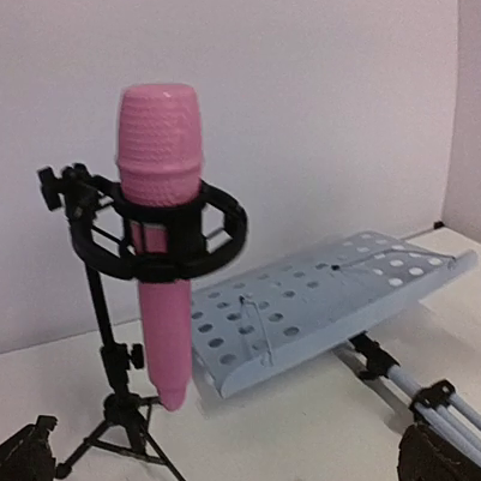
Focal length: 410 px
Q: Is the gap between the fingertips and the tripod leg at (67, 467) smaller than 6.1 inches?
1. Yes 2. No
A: 2
